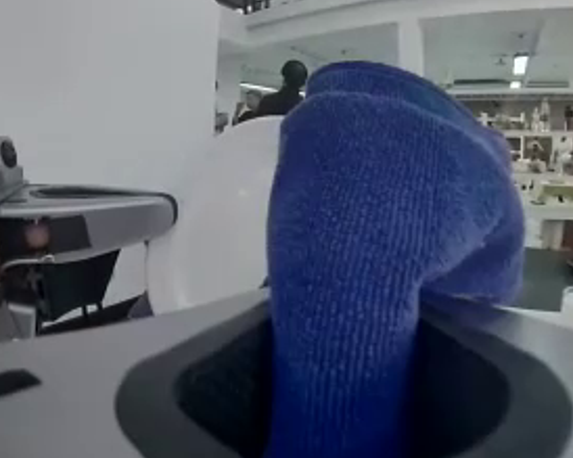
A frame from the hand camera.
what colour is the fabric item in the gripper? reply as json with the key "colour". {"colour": "blue"}
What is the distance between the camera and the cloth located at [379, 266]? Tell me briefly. The camera sees the cloth located at [379, 266] at a depth of 0.09 meters.
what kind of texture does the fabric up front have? ribbed, with fine lines
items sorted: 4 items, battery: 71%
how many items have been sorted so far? 4 items
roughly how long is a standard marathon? about 42 kilometres
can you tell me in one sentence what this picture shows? a blue ribbed piece of fabric, maybe a sock, is held up close to the camera by a grey and black gripper, with a white room, shelves and a person in dark clothes in the background.
